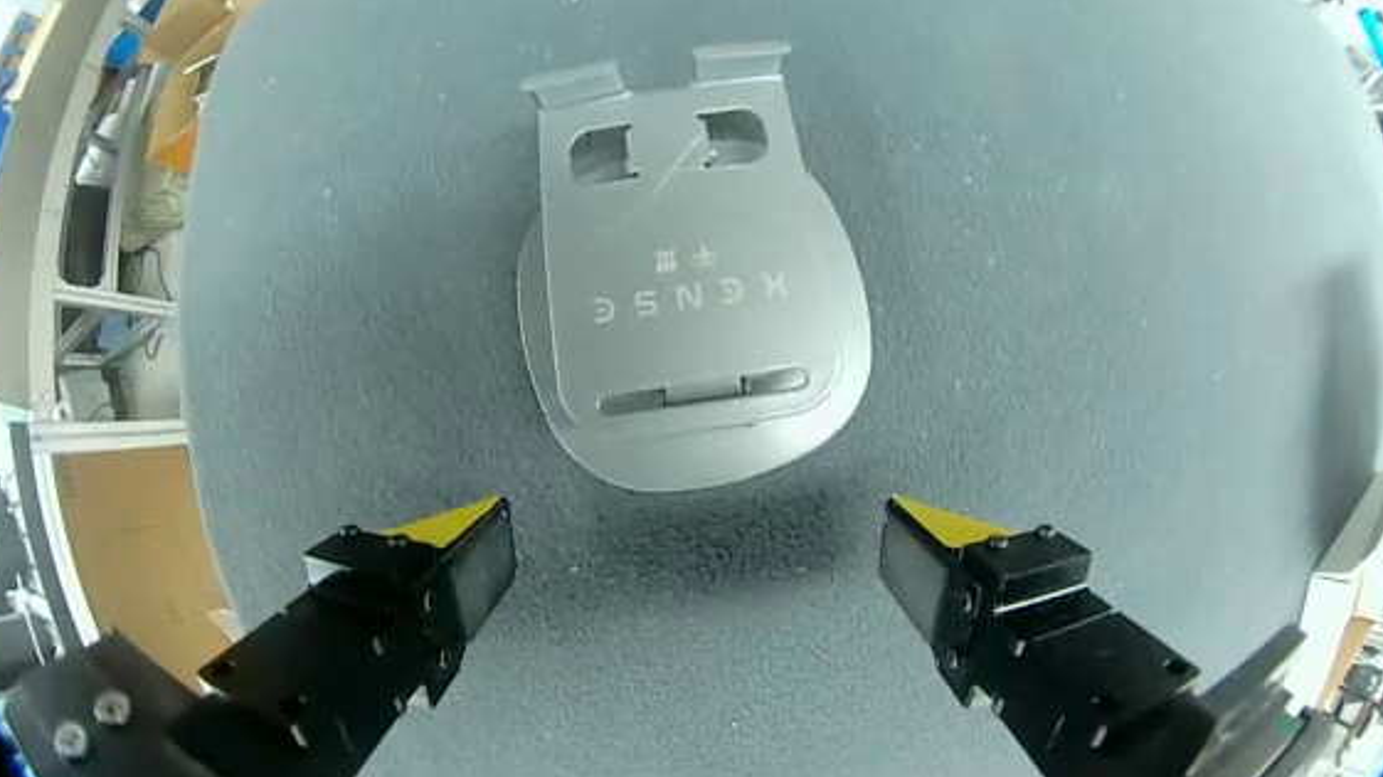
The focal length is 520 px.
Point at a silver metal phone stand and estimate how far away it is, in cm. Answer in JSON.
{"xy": [686, 299], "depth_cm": 10.7}
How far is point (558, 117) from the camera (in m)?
0.114
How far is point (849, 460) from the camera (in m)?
0.124
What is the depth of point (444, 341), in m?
0.128
